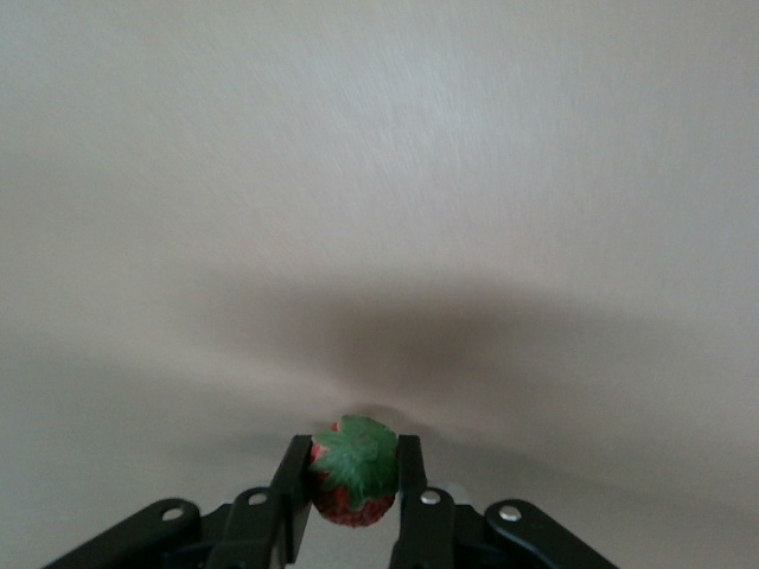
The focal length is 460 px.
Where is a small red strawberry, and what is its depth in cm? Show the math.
Location: (354, 459)
Edge pixels: (353, 416), (353, 526)
Size in pixels = 526 − 416 = 110 px
True size ≈ 3.3 cm
Depth = focal length × true size / size in pixels = 460 × 3.3 / 110 = 13.8 cm
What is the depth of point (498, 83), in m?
0.15
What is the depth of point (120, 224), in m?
0.17
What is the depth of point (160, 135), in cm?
16.6
